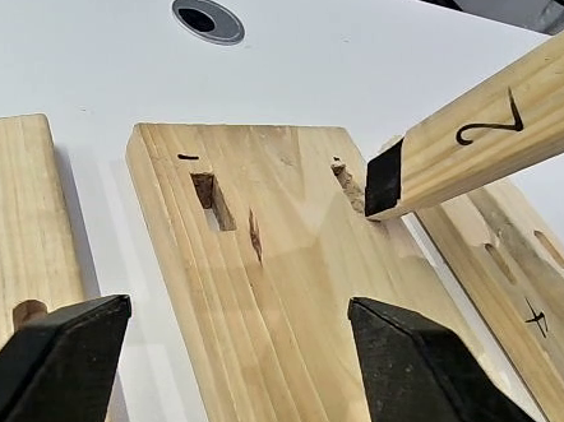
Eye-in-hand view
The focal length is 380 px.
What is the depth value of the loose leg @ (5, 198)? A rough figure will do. That's 6 inches.
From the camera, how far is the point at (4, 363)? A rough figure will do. It's about 2 inches away.
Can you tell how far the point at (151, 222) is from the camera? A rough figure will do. Roughly 7 inches.
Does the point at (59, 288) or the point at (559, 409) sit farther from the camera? The point at (559, 409), I'd say.
